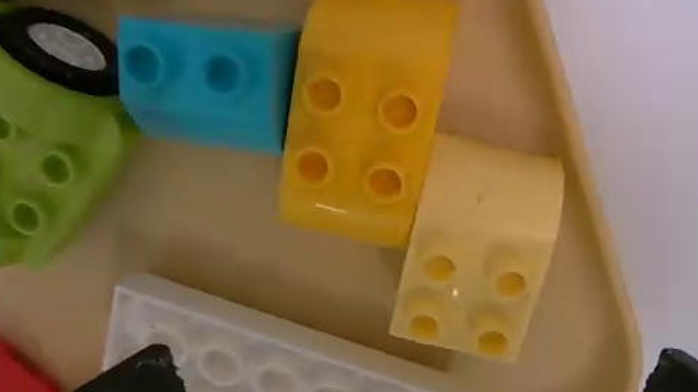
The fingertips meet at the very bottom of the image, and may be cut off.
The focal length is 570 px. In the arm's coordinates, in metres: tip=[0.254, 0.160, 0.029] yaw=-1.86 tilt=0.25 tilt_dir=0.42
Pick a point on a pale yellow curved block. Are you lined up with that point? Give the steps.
Pale yellow curved block: at (491, 205)
Going straight down, the gripper lands at: (437, 285)
Error right in the image ≈ 0.012 m
Error up in the image ≈ 0.019 m
Image right, in the arm's axes = (cos(yaw), sin(yaw)) = (cos(-1.86), sin(-1.86)) = (-0.285, -0.958)
Image up, in the arm's axes = (-sin(yaw), cos(yaw)) = (0.958, -0.285)
Move = error right × image right + error up × image up = 0.012 × (-0.285, -0.958) + 0.019 × (0.958, -0.285) = (0.015, -0.017) m
Target = tip + move = (0.254, 0.160) + (0.015, -0.017) = (0.269, 0.143) m
Distance to move = √(0.015² + (-0.017)²) = 0.023 m
Lined up (within 0.02 m)? 0.023 ≥ 0.02, so no
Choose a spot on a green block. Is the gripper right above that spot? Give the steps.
Green block: at (29, 149)
Going straight down, the gripper lands at: (437, 285)
Error right in the image ≈ -0.095 m
Error up in the image ≈ 0.031 m
Image right, in the arm's axes = (cos(yaw), sin(yaw)) = (cos(-1.86), sin(-1.86)) = (-0.285, -0.958)
Image up, in the arm's axes = (-sin(yaw), cos(yaw)) = (0.958, -0.285)
Move = error right × image right + error up × image up = -0.095 × (-0.285, -0.958) + 0.031 × (0.958, -0.285) = (0.057, 0.082) m
Target = tip + move = (0.254, 0.160) + (0.057, 0.082) = (0.311, 0.242) m
Distance to move = √(0.057² + 0.082²) = 0.100 m
Lined up (within 0.02 m)? 0.100 ≥ 0.02, so no
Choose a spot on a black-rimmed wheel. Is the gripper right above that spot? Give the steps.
Black-rimmed wheel: at (61, 48)
Going straight down, the gripper lands at: (437, 285)
Error right in the image ≈ -0.087 m
Error up in the image ≈ 0.054 m
Image right, in the arm's axes = (cos(yaw), sin(yaw)) = (cos(-1.86), sin(-1.86)) = (-0.285, -0.958)
Image up, in the arm's axes = (-sin(yaw), cos(yaw)) = (0.958, -0.285)
Move = error right × image right + error up × image up = -0.087 × (-0.285, -0.958) + 0.054 × (0.958, -0.285) = (0.077, 0.068) m
Target = tip + move = (0.254, 0.160) + (0.077, 0.068) = (0.331, 0.228) m
Distance to move = √(0.077² + 0.068²) = 0.103 m
Lined up (within 0.02 m)? 0.103 ≥ 0.02, so no
